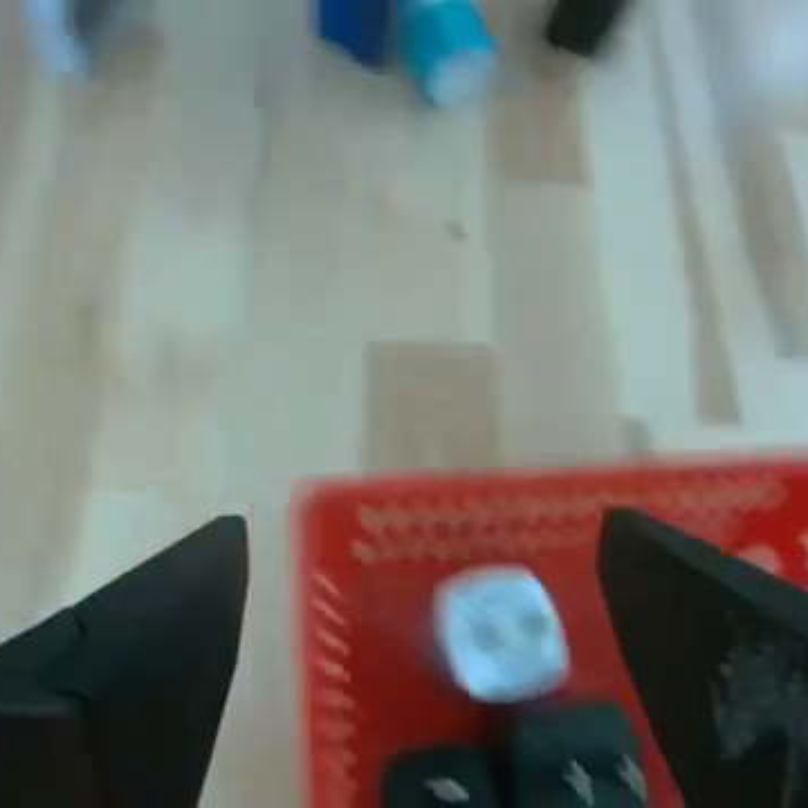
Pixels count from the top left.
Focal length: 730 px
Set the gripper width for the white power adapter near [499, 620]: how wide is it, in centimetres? 3 cm
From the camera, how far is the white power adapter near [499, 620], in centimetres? 19 cm
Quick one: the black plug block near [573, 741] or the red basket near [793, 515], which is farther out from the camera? the red basket
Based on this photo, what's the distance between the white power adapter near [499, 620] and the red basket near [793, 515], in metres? 0.09 m
